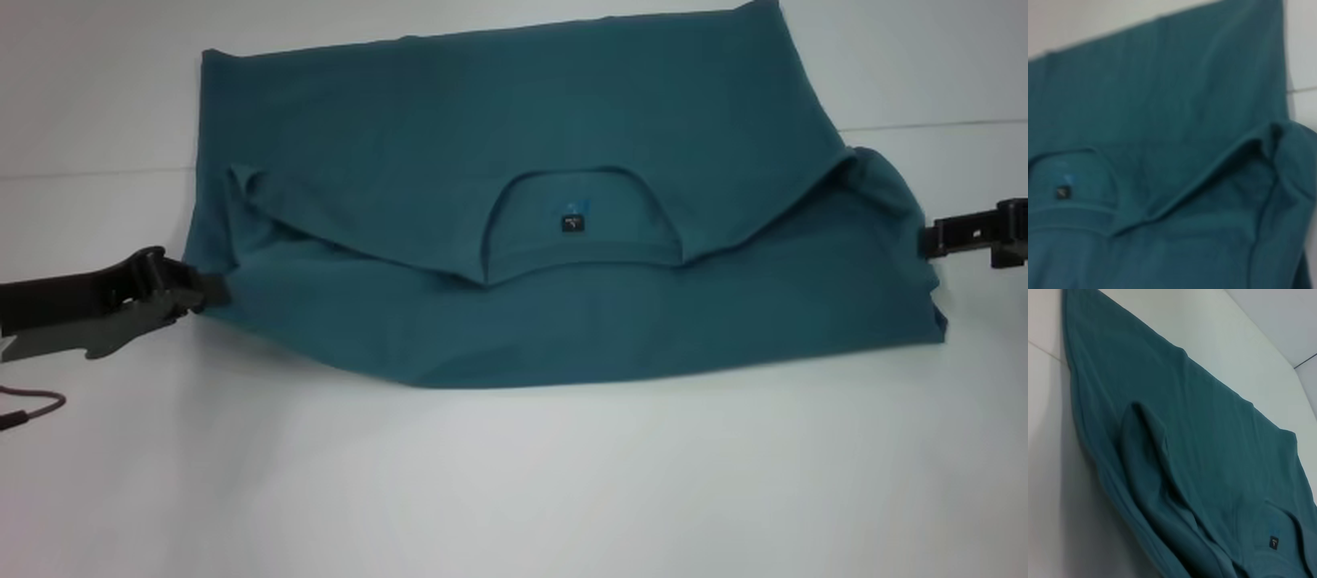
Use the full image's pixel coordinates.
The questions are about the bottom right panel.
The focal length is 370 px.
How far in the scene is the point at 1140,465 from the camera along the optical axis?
0.31 meters

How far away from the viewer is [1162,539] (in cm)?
29.1

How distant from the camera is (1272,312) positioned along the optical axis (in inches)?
38.04

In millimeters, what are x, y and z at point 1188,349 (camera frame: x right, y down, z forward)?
(23, -125, 546)

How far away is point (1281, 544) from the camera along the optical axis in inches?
17.90

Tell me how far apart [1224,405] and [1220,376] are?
0.230 feet

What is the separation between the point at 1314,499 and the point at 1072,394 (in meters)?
0.52

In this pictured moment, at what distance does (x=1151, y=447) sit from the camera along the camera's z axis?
0.34 metres

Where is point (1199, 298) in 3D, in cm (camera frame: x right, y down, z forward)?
(5.2, -26.0, 71.4)

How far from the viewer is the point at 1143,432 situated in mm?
341

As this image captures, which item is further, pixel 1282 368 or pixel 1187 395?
pixel 1282 368

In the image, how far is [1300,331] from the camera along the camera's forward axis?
1023 mm

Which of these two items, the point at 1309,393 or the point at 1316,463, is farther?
the point at 1309,393

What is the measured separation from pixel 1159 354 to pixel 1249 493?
20.8cm

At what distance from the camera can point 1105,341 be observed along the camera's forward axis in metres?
0.37

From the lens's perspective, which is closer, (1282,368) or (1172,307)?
(1172,307)

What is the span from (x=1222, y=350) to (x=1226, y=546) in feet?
1.34
